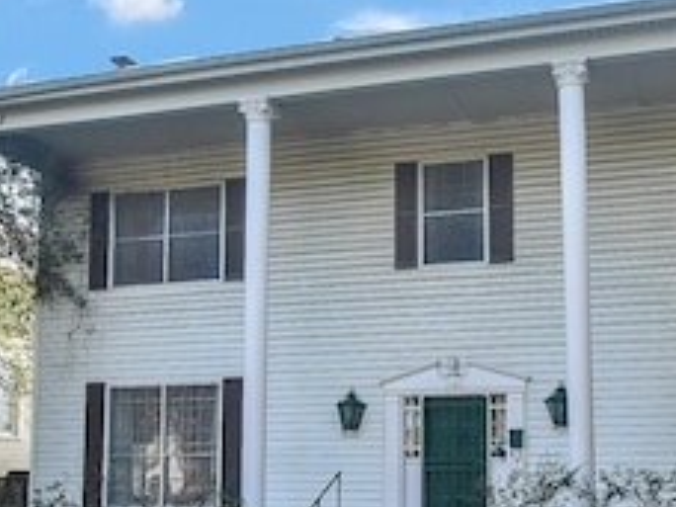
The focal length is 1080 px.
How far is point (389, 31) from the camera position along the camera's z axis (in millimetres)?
12375

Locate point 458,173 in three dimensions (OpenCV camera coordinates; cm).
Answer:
(155, -100, 1389)

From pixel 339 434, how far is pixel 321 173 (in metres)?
3.45

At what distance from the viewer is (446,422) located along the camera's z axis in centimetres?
1311

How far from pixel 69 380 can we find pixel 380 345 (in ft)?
14.8

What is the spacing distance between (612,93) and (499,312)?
9.57 feet

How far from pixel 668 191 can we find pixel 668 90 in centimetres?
116

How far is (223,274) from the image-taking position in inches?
581

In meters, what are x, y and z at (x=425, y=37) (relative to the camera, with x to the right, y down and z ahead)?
(0.99, -2.32, 12.12)

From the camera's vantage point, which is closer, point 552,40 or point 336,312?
point 552,40

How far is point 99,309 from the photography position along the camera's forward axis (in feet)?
50.5

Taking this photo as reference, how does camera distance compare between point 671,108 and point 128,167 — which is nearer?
point 671,108

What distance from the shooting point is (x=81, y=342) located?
1539 cm

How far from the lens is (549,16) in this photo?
1156cm

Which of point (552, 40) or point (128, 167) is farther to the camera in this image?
point (128, 167)

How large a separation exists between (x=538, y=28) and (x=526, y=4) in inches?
21.1

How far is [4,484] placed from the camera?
53.7 ft

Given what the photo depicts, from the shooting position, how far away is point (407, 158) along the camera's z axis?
1414 centimetres

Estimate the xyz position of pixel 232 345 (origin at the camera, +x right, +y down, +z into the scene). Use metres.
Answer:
(-1.33, 1.22, 14.39)

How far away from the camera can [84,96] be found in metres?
14.0

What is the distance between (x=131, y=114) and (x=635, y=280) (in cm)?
639
